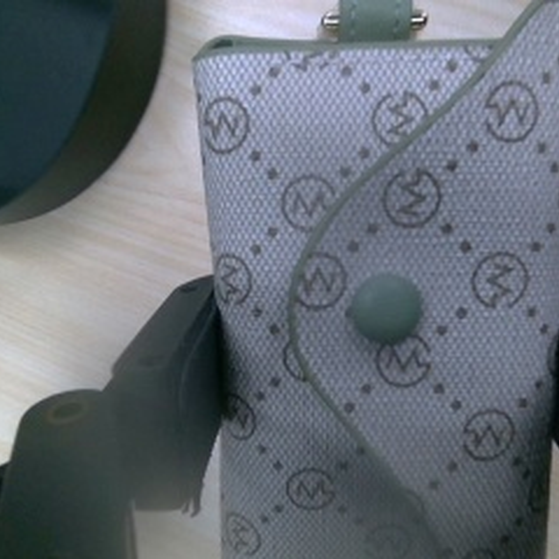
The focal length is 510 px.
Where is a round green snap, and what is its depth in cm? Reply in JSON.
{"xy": [387, 301], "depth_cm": 7.4}
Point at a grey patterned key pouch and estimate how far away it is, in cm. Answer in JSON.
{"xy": [390, 145], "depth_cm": 7.1}
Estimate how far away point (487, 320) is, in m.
0.076
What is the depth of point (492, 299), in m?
0.075
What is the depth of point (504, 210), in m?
0.072
